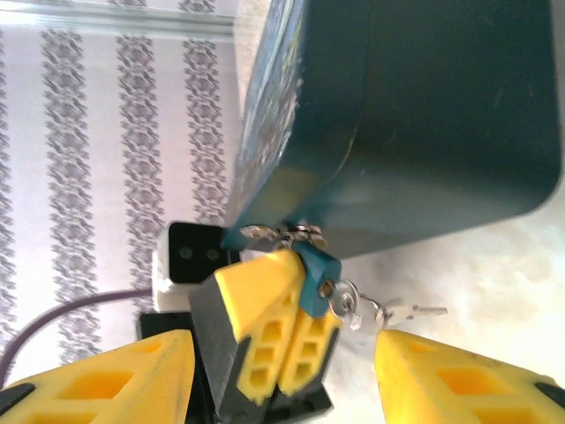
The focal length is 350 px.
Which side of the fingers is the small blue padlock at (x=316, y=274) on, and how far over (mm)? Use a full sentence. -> Seen from the wrist camera, the small blue padlock at (x=316, y=274) is offset from the fingertips by 13 millimetres right.
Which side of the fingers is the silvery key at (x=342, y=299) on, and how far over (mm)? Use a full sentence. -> Seen from the wrist camera, the silvery key at (x=342, y=299) is offset from the fingertips by 22 millimetres right.
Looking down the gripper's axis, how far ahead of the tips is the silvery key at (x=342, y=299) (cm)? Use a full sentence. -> Along where the gripper points, the separation between its tips and the silvery key at (x=342, y=299) is 3.4 centimetres.
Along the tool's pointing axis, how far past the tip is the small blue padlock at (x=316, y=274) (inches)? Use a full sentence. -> The remaining forward travel before the fingers are even with the small blue padlock at (x=316, y=274) is 1.7 inches.
